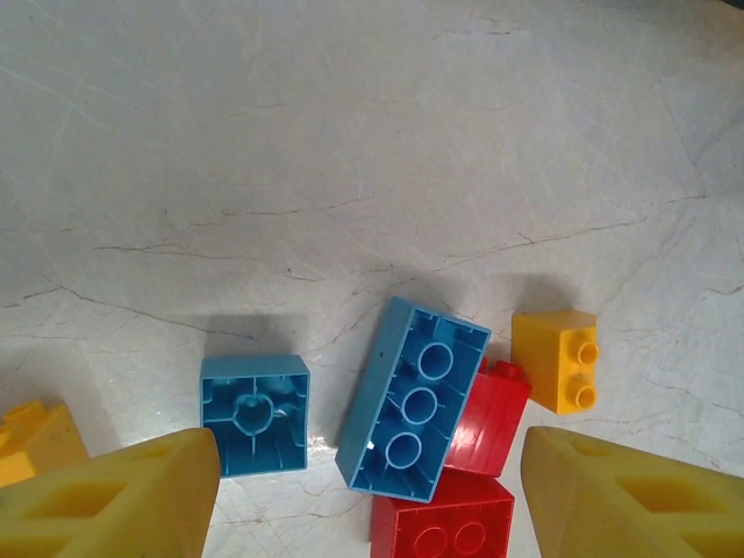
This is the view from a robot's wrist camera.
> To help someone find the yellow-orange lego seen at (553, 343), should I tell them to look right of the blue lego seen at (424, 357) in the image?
yes
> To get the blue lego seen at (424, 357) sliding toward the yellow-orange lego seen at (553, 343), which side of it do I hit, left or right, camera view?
left
